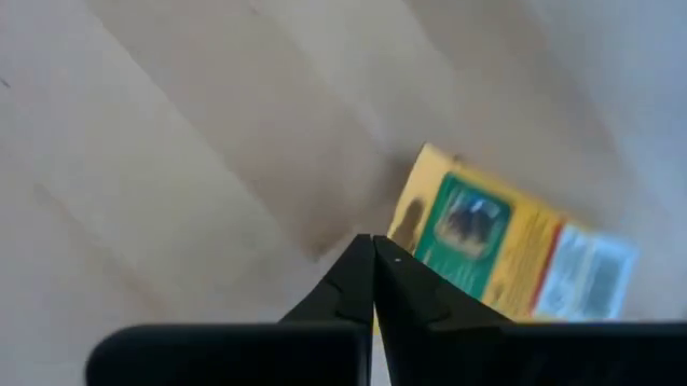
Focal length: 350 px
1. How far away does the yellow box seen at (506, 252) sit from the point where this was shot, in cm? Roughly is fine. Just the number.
13
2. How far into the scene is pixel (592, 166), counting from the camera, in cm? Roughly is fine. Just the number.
17
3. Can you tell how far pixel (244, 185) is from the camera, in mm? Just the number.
124
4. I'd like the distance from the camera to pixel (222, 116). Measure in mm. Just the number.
122
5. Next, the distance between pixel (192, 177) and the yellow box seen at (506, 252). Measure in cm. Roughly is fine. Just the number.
12
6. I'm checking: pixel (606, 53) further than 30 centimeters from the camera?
No.
